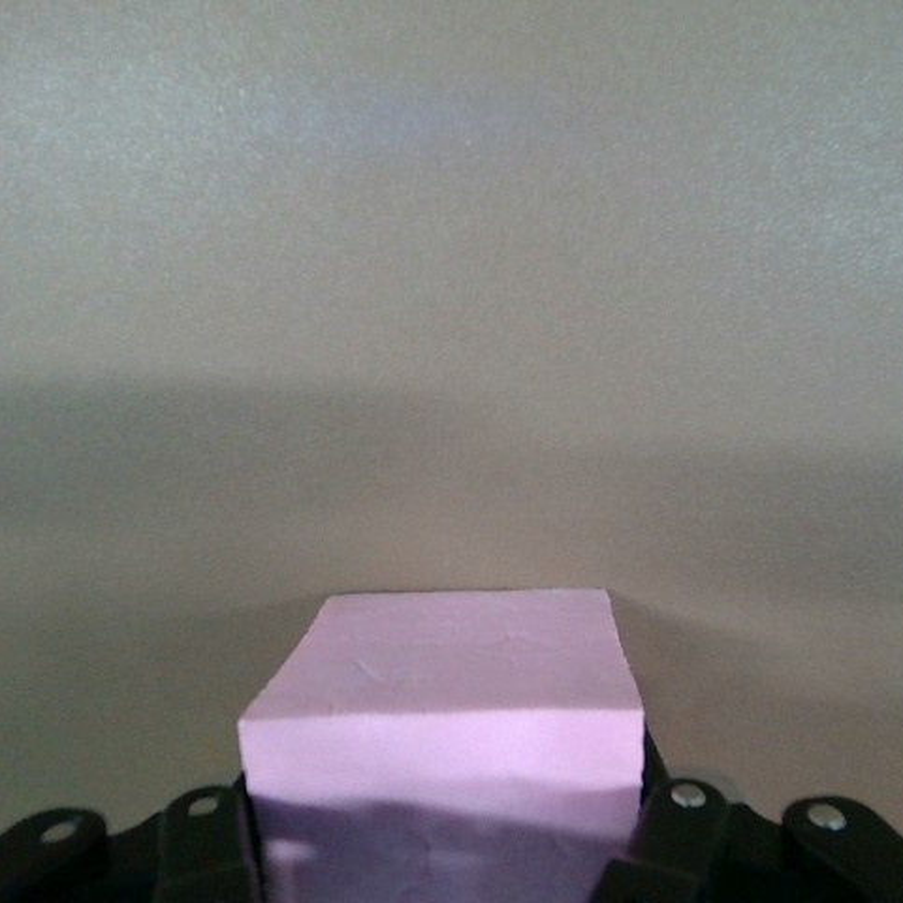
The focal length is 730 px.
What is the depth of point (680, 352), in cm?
15.7
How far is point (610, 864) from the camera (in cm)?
9.0
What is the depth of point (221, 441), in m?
0.165
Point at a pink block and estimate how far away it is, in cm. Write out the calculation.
Position in the image: (444, 742)
Endpoints: (241, 745), (642, 745)
Size in pixels = 642 - 241 = 401 px
Actual size ~ 6.1 cm
Distance = focal length * actual size / size in pixels = 730 * 6.1 / 401 = 11.1 cm
